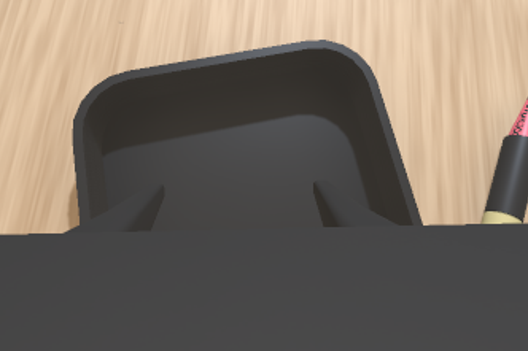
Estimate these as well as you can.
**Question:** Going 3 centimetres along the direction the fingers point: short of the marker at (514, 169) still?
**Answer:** yes

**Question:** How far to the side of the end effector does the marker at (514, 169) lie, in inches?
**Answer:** 5.8 inches to the right

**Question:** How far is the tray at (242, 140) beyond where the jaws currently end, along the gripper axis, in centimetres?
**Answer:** 6.7 centimetres

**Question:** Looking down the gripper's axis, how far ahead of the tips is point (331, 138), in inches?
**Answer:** 2.7 inches

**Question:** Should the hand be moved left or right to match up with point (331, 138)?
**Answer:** right

